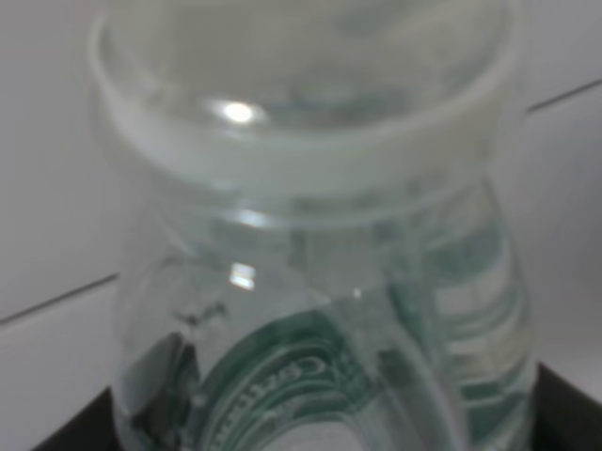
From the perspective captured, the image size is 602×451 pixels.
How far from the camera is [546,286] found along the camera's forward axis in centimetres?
27.8

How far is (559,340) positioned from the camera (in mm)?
283

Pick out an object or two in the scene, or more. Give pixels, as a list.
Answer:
- drink [310, 283]
